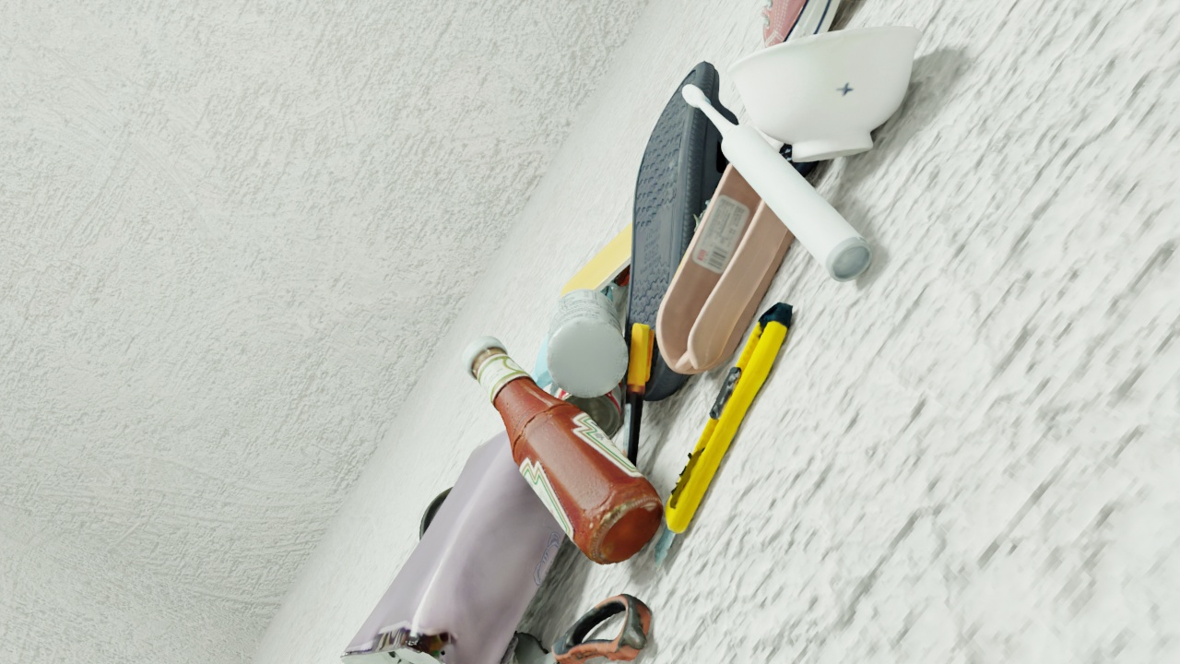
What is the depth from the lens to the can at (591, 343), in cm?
65.5
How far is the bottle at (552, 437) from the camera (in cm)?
57.3
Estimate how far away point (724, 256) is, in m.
0.531
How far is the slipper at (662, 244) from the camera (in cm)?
66.1
